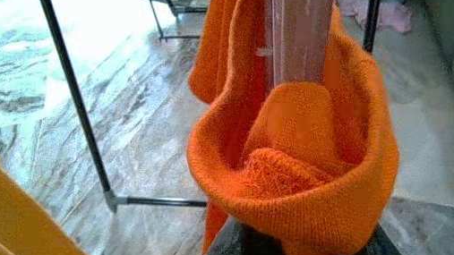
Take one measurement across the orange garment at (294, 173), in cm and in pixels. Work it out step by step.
True size: about 3.7 cm
Opposite edges: (191, 172), (395, 175)
Size in pixels = sqrt((395 - 191)^2 + (175 - 172)^2) = 204 px
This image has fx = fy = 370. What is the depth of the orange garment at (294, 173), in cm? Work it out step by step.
Depth = focal length * true size / size in pixels = 370 * 3.7 / 204 = 6.7 cm
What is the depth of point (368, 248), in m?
0.063
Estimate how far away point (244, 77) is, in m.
0.084
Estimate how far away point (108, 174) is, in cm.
96.9
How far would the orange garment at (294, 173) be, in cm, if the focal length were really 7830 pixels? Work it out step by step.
Depth = focal length * true size / size in pixels = 7830 * 3.7 / 204 = 142.0 cm
